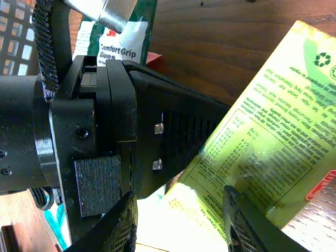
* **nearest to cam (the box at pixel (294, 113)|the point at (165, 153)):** box at pixel (294, 113)
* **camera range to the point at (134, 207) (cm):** 8.6
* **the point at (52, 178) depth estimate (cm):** 9.5
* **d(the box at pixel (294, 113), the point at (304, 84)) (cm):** 1.1
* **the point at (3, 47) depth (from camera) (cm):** 39.7
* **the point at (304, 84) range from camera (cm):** 8.5
